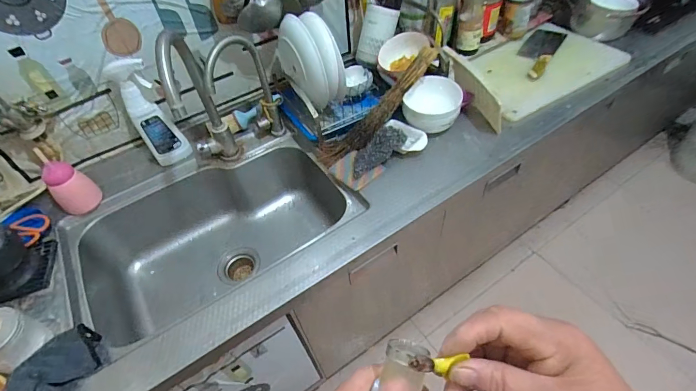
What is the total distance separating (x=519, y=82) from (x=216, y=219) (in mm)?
944

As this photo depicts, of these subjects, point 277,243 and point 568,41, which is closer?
point 277,243

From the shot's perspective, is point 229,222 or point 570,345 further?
point 229,222

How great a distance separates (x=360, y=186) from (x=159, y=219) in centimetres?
57.4

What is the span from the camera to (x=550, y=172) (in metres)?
1.213

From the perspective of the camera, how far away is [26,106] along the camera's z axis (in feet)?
2.404

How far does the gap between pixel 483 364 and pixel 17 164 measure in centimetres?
100.0

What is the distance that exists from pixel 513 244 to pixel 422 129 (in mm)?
842

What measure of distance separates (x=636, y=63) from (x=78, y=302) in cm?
159.6

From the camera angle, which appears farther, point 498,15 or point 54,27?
point 498,15

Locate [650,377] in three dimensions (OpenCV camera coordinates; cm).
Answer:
(105.7, 63.7, 128.9)

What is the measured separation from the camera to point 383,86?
1.031 metres

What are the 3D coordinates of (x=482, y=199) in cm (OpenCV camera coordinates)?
(36.4, 1.1, 99.6)

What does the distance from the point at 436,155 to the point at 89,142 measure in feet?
2.683

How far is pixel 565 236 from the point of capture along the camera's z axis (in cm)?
165.8

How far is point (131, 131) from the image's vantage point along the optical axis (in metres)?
0.900

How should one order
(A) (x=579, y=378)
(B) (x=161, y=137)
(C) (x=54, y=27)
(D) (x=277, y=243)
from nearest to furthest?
(A) (x=579, y=378) → (C) (x=54, y=27) → (B) (x=161, y=137) → (D) (x=277, y=243)

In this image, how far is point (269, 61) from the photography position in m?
1.018

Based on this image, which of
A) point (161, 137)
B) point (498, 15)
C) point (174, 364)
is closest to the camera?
point (174, 364)

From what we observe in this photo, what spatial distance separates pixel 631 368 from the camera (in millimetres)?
1331

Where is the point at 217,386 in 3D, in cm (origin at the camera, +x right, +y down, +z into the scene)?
(-27.5, 40.2, 77.3)

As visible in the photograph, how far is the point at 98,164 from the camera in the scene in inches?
35.43

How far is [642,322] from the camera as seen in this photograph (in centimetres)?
134.0
